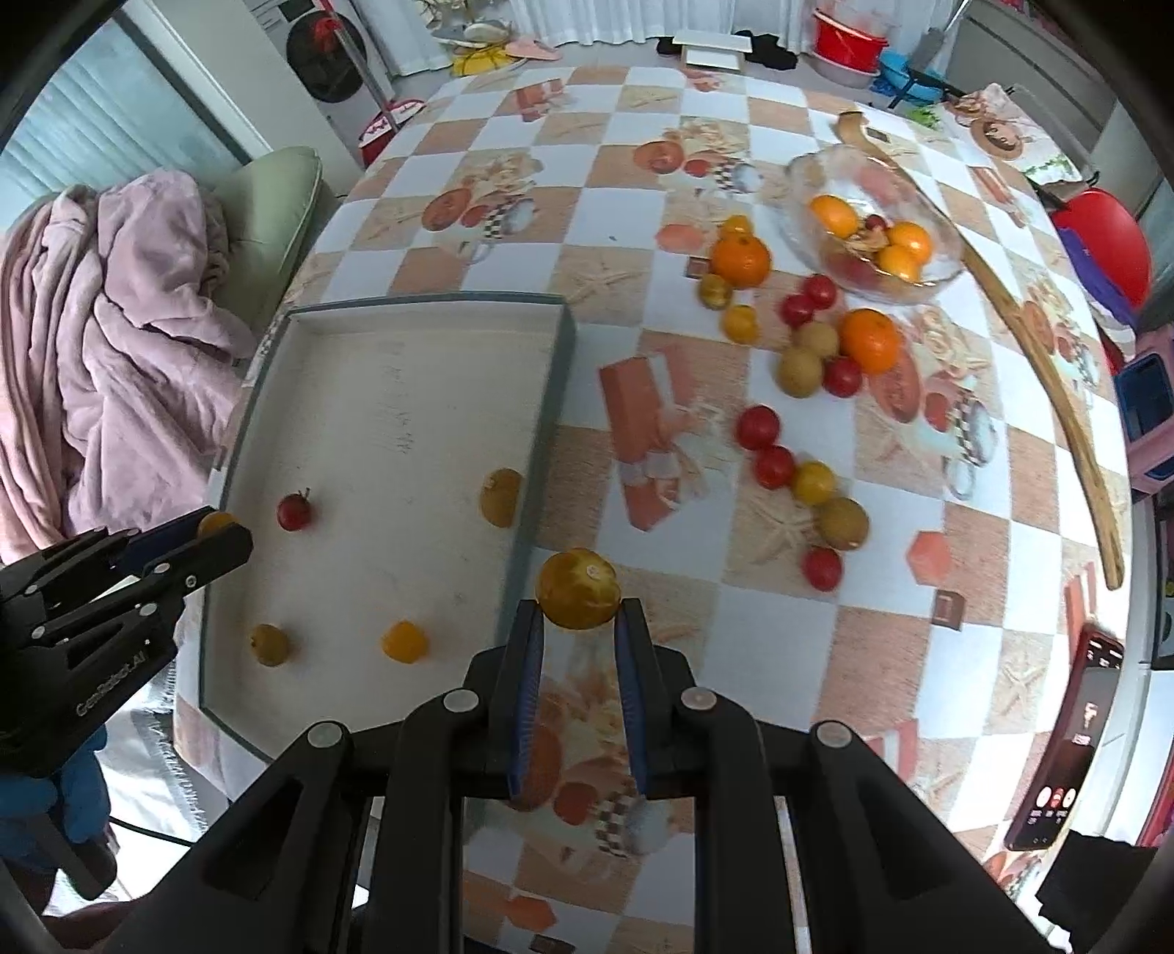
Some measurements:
Query: Do you know how wide the yellow fruit at (578,589) is? Report lengths in inches.
Result: About 0.9 inches.
